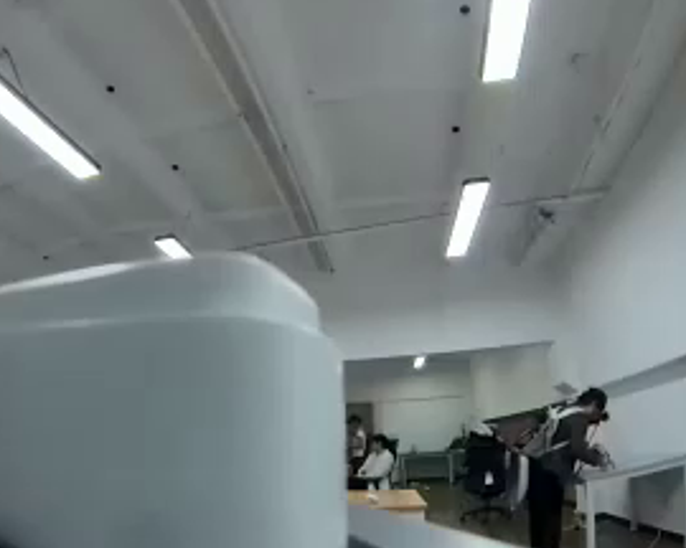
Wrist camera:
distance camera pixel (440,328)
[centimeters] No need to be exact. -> Close to 457 cm.
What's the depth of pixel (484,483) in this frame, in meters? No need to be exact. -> The camera is 4.46 m from pixel (484,483).
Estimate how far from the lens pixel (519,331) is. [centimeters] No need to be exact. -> 444 cm, roughly.
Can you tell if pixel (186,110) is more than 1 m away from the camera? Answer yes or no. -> yes
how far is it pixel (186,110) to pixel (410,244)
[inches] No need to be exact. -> Around 114 in.
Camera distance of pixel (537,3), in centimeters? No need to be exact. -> Roughly 199 cm from the viewpoint.
